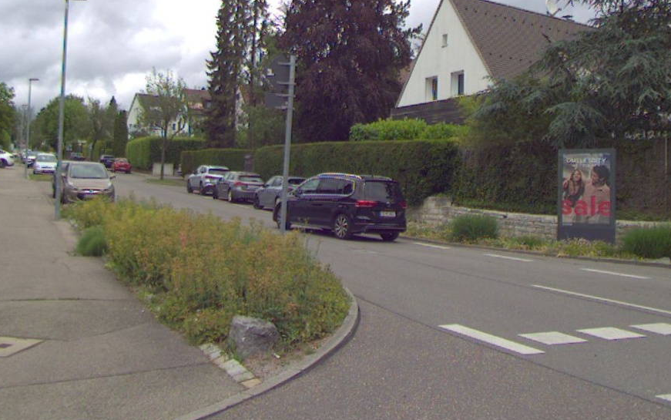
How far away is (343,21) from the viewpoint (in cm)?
5446

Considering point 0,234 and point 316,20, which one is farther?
point 316,20

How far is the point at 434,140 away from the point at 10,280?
60.4 ft

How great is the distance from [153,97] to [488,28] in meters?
24.9

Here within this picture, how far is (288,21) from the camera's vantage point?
54.2m

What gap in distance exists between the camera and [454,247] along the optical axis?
57.2 feet

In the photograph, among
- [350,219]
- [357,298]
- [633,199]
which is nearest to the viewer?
[357,298]

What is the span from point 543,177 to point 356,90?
98.2 ft

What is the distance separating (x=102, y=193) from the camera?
21333 millimetres

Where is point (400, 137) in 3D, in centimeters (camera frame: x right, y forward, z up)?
(234, 2745, 254)

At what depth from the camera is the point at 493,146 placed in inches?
997

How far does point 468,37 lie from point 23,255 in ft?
97.7

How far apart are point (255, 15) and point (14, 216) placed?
4026 centimetres

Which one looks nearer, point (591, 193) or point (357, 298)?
point (357, 298)

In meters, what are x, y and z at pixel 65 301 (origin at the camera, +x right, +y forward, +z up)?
(-3.27, 9.07, -1.07)

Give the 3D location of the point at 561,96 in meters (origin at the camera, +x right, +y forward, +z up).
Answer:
(6.90, 23.56, 3.35)

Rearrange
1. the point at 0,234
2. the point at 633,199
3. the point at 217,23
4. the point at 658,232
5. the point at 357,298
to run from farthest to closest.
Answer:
the point at 217,23, the point at 633,199, the point at 658,232, the point at 0,234, the point at 357,298

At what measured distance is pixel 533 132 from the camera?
25642 mm

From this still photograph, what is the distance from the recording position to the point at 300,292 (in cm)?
828

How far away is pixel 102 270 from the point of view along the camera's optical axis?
460 inches

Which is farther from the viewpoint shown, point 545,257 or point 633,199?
point 633,199

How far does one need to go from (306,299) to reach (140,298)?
8.47 feet

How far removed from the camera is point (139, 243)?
35.9 ft
